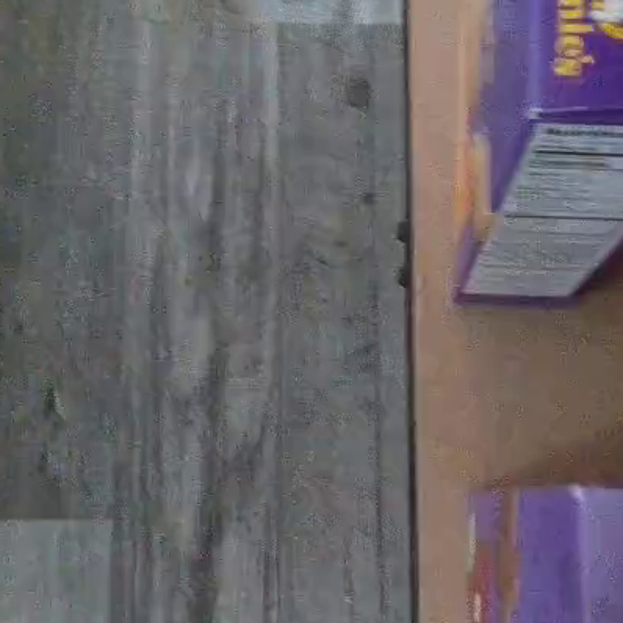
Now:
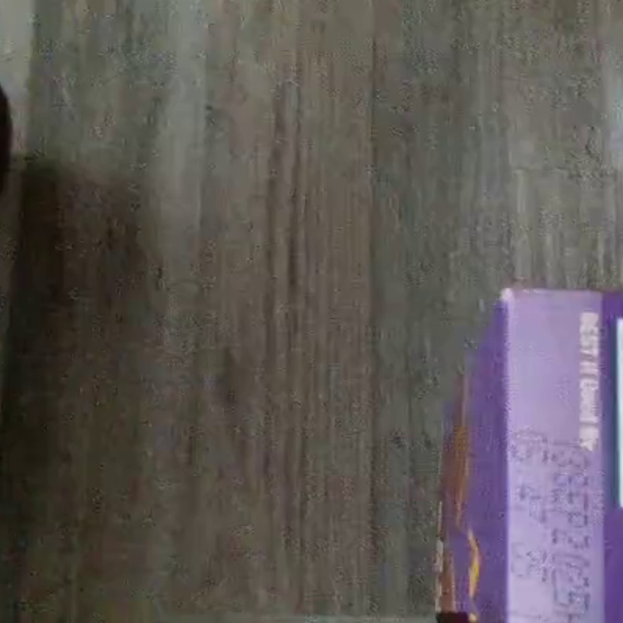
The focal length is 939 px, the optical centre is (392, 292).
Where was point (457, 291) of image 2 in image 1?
[65, 157]
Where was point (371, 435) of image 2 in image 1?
out of view
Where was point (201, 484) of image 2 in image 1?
out of view
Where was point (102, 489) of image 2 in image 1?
out of view
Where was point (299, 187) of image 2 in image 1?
out of view
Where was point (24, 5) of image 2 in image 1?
out of view
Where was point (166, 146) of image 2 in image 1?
out of view
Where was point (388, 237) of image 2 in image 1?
out of view
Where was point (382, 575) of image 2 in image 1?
out of view
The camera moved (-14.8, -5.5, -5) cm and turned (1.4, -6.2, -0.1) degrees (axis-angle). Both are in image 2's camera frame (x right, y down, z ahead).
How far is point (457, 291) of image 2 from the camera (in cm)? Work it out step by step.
Same point in image 1: (65, 157)
Lens distortion: small
Corrected for the turn = (65, 157) rotated by (-1.4, 6.2, 0.1) degrees = (176, 184)
Parallax in x = 176 - 457 = -281 px
Pixels from centre = 176 - 392 = -216 px
Depth = (focal length * move right - pixels from centre * move ahead) / parallax = (939 * (-14.8) - (-216) * (-5)) / (-281) = (-13897.2 - 1080) / (-281) = -14977.2 / (-281) = 53.3 cm
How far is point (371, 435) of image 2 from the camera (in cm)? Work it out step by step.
Same point in image 1: out of view, so can't triangulate
Estimated depth ~ 52.3 cm
